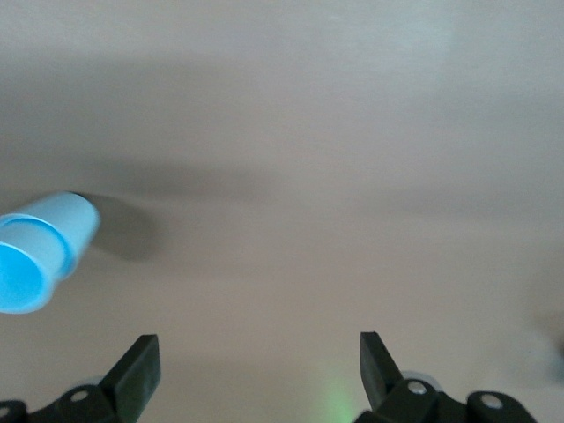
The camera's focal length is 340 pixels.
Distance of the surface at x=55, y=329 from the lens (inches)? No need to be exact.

19 inches

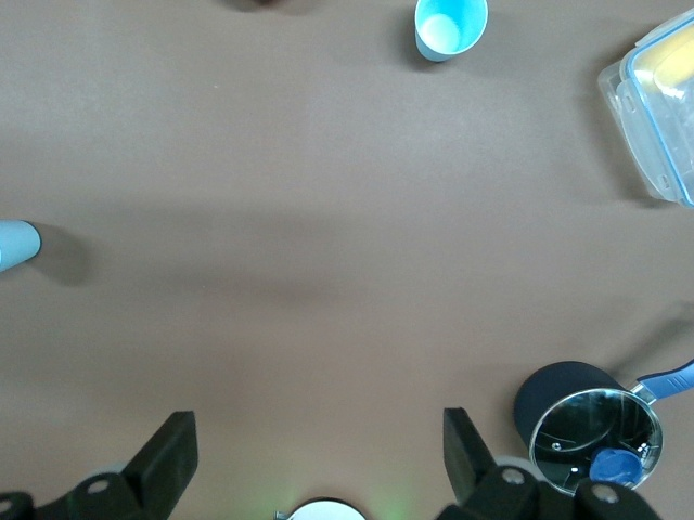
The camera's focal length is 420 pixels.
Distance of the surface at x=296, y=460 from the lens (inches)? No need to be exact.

27 inches

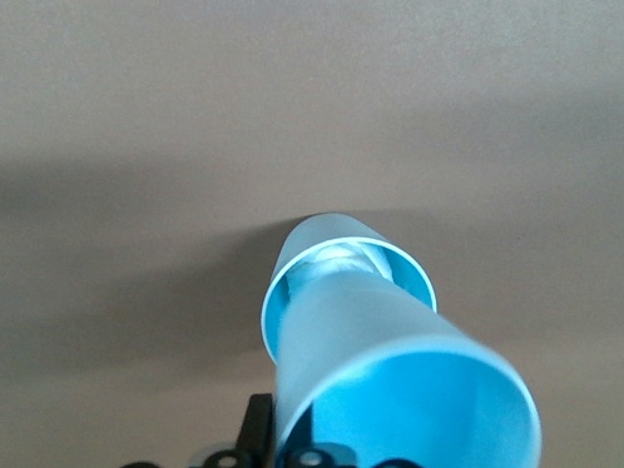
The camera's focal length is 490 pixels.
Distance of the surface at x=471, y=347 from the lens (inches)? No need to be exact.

6 inches

